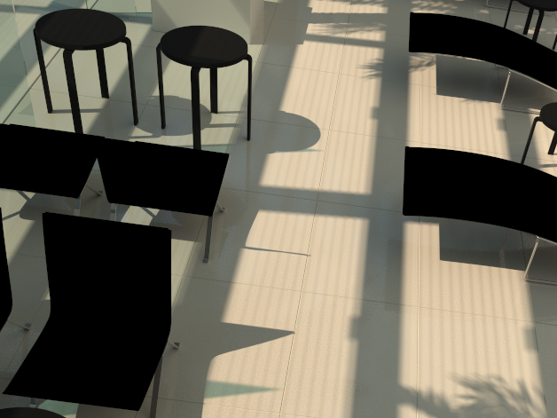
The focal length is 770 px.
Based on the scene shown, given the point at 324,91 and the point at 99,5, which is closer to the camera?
the point at 324,91

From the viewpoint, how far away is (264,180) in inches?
256

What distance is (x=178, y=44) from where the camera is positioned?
6572mm

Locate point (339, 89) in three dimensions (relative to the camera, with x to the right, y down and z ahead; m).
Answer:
(0.60, -1.13, 7.92)

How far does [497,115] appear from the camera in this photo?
7.71 metres

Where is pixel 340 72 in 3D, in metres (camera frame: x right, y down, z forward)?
(0.63, -1.33, 8.22)

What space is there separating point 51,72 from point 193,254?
9.73 ft

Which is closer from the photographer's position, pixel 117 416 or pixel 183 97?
pixel 117 416

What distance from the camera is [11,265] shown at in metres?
5.45

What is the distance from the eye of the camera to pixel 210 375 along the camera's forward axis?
15.4ft

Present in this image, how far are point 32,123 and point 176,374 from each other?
102 inches

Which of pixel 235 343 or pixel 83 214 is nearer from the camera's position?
pixel 235 343

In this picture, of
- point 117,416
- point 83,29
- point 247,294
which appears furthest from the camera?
point 83,29

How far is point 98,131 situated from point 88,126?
0.12 metres

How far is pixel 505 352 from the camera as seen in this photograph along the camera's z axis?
16.4ft

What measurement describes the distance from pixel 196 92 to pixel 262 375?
2.61m

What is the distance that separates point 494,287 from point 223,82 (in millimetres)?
3517

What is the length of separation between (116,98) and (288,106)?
1.54m

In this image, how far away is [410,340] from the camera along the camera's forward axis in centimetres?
504

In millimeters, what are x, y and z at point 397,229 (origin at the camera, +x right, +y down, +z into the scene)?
(923, 151, 6073)

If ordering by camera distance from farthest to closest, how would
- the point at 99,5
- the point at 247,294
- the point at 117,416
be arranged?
1. the point at 99,5
2. the point at 247,294
3. the point at 117,416

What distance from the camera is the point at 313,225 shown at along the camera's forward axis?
19.8 feet

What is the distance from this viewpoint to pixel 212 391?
458cm
